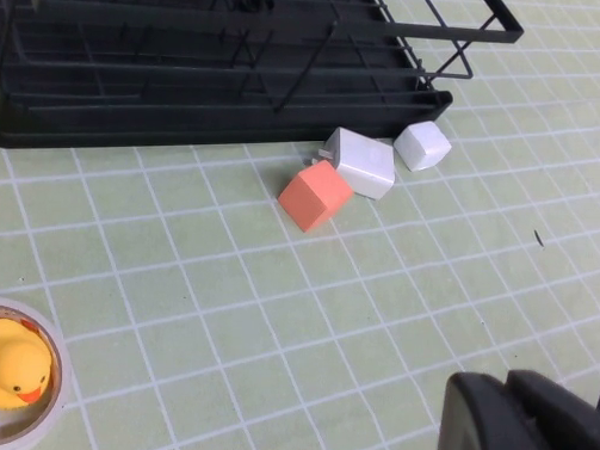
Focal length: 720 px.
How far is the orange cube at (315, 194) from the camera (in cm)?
56.0
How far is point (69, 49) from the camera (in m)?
0.556
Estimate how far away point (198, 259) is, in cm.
51.7
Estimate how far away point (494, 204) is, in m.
0.688
